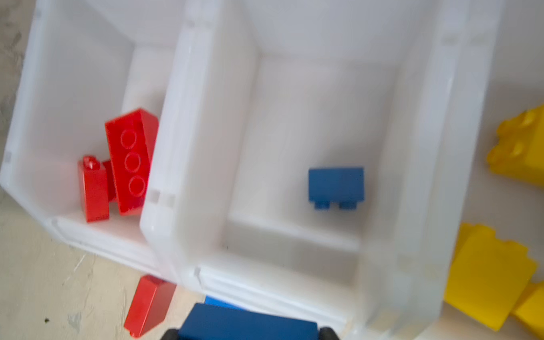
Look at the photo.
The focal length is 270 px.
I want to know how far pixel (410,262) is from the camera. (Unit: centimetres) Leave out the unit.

11.3

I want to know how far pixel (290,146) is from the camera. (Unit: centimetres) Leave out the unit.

20.6

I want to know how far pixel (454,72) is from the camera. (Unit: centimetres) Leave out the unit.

12.0

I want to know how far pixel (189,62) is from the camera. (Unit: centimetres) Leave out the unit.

14.6

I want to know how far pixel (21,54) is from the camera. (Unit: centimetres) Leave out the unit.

27.9

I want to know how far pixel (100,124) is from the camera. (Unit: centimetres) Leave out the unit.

22.8

